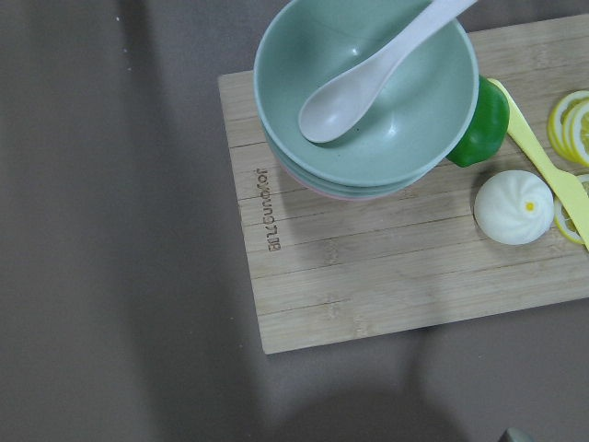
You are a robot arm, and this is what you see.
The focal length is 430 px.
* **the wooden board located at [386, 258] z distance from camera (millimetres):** 357
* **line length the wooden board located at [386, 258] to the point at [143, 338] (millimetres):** 218
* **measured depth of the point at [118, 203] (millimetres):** 369
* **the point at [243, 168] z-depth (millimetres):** 358
